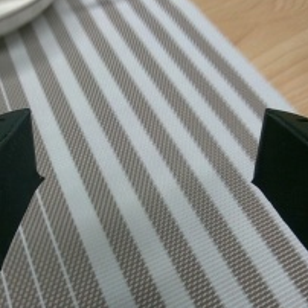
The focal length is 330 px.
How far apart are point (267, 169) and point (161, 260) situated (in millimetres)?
73

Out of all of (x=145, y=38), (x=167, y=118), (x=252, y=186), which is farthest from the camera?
(x=145, y=38)

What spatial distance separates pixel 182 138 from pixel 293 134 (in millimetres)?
103

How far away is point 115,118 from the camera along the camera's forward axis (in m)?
0.198

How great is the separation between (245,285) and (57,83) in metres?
0.158

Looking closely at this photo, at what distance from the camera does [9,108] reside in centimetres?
19.4

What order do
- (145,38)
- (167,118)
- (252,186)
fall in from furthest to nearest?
(145,38)
(167,118)
(252,186)

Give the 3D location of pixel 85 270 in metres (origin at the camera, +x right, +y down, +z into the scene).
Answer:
(-0.031, 0.053, 0.149)

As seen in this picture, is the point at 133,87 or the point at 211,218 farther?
the point at 133,87

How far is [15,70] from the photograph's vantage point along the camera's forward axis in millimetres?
212

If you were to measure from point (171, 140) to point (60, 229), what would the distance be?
79 mm

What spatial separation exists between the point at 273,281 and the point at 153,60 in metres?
0.153

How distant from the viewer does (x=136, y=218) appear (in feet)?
0.542

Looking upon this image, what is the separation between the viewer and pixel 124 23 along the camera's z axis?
250 millimetres

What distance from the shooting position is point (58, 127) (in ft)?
0.626

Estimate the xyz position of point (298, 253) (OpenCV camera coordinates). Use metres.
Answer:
(0.068, 0.047, 0.164)

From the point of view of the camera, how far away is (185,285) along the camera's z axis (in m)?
0.151

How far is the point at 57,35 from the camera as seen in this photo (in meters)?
0.236

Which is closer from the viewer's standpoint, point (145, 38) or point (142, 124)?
point (142, 124)

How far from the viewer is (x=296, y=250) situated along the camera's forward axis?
165 millimetres

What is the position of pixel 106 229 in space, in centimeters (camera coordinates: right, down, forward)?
(-2.4, 3.7, 16.1)

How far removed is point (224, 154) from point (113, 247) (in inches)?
3.20

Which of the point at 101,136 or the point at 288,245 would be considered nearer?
the point at 288,245
